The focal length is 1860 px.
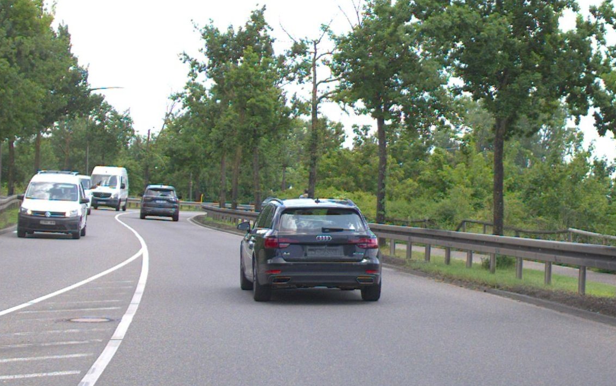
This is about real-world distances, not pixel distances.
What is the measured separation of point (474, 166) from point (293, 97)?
8.79m

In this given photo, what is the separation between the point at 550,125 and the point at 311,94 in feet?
112

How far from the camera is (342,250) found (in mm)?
24567

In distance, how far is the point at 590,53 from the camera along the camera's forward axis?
35435 mm

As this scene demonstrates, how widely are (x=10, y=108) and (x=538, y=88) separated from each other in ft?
130

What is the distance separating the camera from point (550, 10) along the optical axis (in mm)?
35486

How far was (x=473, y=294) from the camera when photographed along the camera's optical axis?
28508 mm

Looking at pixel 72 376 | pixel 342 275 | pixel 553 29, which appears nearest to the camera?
pixel 72 376

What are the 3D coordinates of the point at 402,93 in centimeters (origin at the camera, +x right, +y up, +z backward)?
(248, 257, -4864)

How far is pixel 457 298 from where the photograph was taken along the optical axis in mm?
27472

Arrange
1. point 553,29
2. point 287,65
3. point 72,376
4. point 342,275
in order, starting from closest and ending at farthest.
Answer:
point 72,376
point 342,275
point 553,29
point 287,65

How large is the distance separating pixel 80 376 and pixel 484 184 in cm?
4510

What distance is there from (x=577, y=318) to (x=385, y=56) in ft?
78.9

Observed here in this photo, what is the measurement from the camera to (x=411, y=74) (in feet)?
160

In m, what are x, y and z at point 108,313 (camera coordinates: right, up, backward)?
(-2.53, -1.51, -23.52)

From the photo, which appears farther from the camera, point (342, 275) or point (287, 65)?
point (287, 65)

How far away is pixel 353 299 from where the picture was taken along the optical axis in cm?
2683

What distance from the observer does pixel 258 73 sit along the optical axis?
70822 millimetres

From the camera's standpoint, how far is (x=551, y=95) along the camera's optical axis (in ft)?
117

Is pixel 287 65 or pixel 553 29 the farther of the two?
pixel 287 65

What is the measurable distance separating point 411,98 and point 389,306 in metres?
21.6

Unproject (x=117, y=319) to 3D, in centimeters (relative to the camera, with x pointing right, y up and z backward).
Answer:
(-229, -151, -2233)

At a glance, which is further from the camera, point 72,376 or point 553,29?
point 553,29
